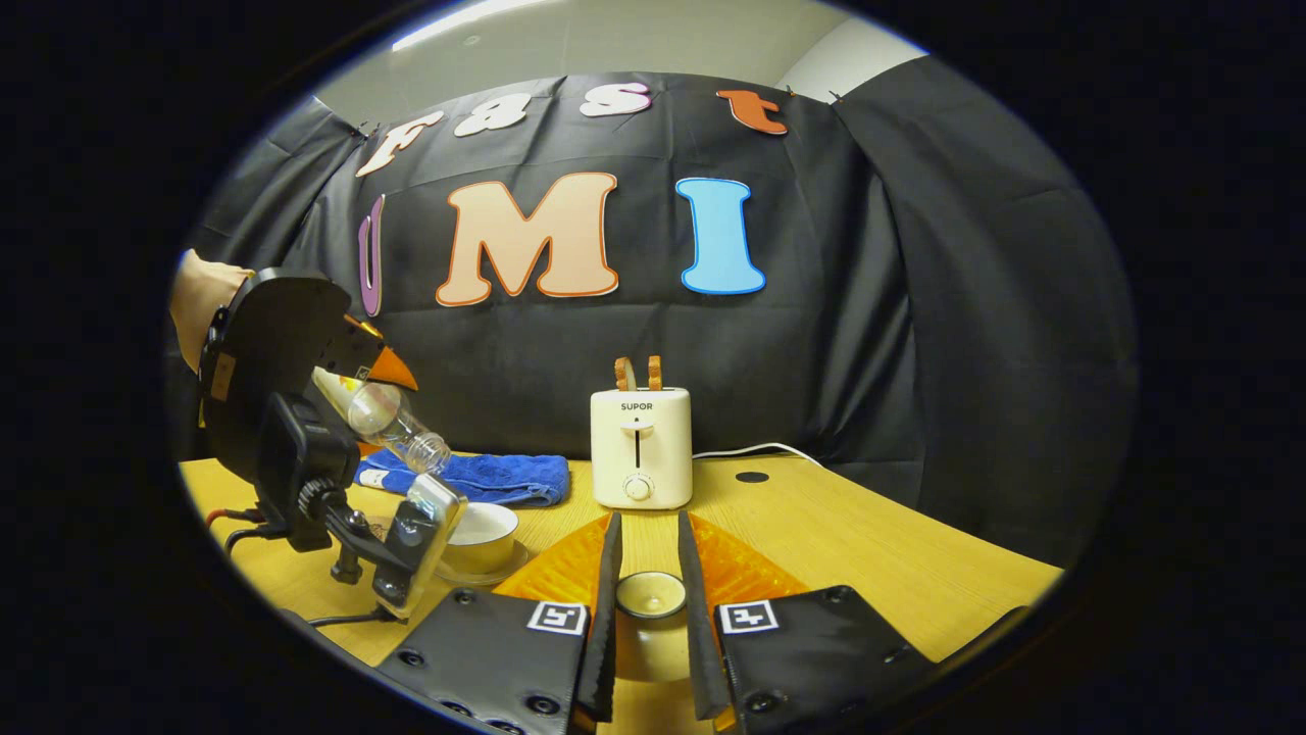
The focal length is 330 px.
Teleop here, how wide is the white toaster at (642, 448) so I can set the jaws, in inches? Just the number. 5.0
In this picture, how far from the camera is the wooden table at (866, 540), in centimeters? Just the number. 24.6
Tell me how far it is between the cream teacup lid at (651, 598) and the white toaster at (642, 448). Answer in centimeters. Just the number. 29.5
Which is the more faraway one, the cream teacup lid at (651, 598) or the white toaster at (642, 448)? white toaster
